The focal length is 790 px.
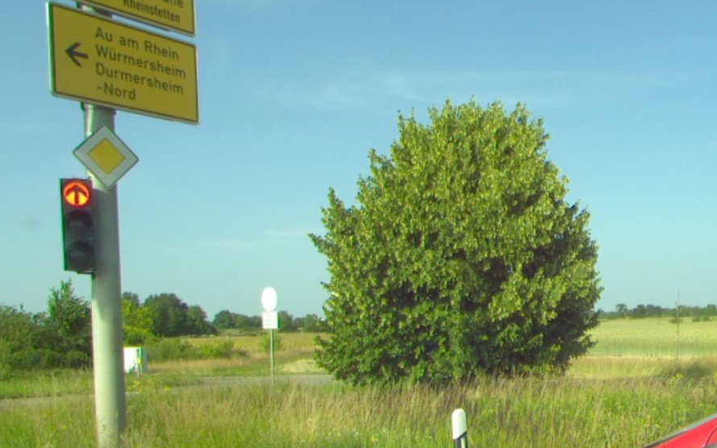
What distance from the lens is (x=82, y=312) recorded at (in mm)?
33142

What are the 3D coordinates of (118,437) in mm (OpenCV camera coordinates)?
(-2967, 2599, 10420)

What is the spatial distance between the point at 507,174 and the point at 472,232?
1986 mm

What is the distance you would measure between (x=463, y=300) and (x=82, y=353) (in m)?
19.7

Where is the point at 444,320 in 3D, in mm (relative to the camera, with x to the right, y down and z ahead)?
(1919, 2051, 17577)

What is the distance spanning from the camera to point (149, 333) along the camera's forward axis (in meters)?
82.1

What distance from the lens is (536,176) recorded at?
721 inches

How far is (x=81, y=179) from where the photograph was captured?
427 inches

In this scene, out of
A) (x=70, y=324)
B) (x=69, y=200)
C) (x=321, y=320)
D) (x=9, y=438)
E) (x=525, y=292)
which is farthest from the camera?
(x=70, y=324)

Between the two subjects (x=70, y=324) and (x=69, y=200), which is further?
(x=70, y=324)

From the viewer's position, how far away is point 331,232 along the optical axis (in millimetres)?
19777

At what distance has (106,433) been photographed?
10.5 m

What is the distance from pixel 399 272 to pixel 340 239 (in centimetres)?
163

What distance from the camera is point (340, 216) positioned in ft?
62.3

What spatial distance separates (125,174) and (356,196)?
8.05m

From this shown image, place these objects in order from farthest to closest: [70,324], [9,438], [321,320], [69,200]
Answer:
1. [70,324]
2. [321,320]
3. [9,438]
4. [69,200]

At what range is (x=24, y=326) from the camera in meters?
32.3

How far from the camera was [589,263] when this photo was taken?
57.5ft

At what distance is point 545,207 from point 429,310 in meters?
3.46

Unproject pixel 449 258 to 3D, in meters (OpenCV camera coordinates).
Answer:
(2.09, 0.73, 18.12)

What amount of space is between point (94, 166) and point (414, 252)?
7.95 m

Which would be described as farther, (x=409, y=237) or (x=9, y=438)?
(x=409, y=237)

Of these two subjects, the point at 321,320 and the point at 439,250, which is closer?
the point at 439,250
